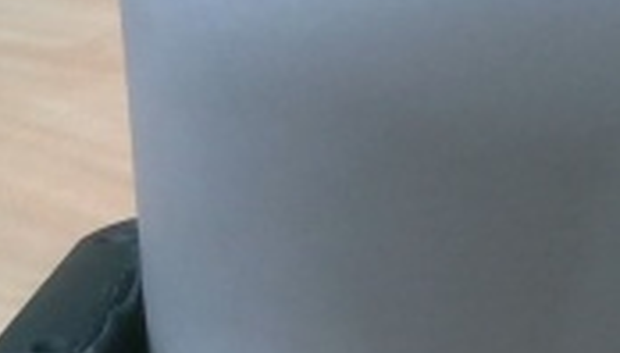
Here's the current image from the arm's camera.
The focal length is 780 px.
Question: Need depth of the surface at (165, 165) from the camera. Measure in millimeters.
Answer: approximately 62 millimeters

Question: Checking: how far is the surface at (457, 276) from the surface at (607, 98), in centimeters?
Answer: approximately 1.5 centimeters

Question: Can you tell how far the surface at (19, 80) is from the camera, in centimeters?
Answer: approximately 39.9 centimeters

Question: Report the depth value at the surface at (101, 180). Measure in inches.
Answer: approximately 12.5 inches

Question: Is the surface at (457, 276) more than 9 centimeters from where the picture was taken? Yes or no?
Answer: no

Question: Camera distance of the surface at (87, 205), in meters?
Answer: approximately 0.304 meters

